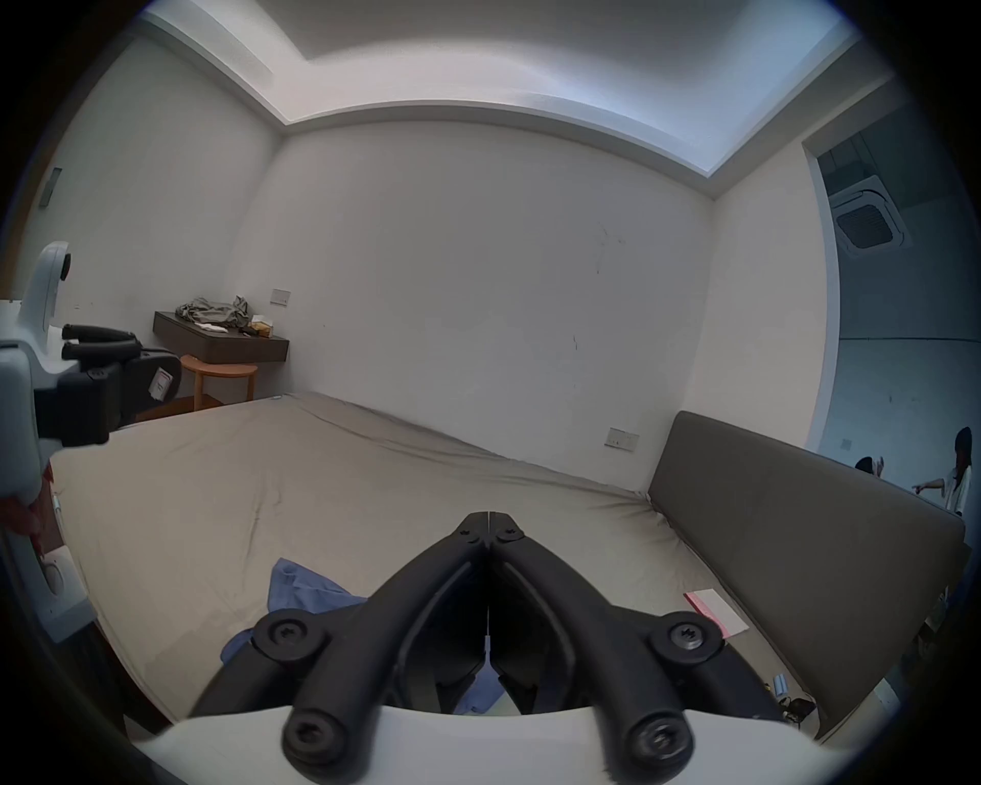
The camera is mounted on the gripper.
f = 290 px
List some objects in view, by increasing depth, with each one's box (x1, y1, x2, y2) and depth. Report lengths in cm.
blue cloth: [220, 559, 504, 714]; 36.7 cm
white wall socket: [605, 428, 639, 452]; 140.8 cm

